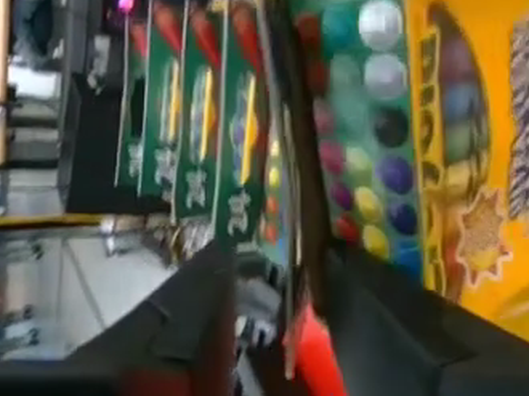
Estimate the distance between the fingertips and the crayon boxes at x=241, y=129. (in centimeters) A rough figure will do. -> About 3 cm from the crayon boxes at x=241, y=129.
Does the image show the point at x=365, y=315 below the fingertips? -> Yes.
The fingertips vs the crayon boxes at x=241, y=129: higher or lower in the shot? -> The fingertips are lower in the shot.
